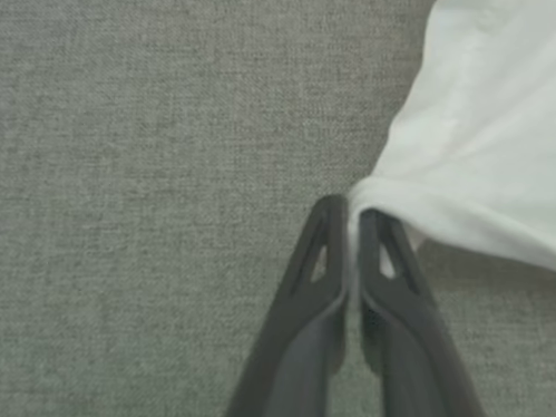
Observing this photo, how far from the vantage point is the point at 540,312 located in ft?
0.41

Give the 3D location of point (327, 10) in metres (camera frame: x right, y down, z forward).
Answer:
(0.014, -0.057, 0.152)

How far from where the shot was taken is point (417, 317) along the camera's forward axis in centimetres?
7.5

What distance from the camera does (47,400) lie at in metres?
0.13

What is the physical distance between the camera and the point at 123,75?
150mm

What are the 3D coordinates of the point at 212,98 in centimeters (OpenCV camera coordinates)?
(-1.7, -2.9, 14.6)

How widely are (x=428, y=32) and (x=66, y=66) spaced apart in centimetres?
9.9

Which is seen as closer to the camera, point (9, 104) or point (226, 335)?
point (226, 335)

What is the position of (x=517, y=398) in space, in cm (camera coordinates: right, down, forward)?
(5.5, 4.4, 12.2)

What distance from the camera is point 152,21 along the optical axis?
155mm

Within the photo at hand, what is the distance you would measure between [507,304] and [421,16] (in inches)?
3.27

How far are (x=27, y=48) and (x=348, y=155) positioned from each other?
94 mm

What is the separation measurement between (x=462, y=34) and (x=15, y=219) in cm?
12.4

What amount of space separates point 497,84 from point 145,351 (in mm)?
110

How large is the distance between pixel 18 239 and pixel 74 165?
22 millimetres

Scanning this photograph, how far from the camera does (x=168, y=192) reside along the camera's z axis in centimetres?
13.9

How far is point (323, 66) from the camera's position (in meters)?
0.15

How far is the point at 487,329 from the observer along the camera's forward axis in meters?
0.13

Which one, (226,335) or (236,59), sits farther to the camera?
(236,59)

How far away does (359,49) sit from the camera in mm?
148
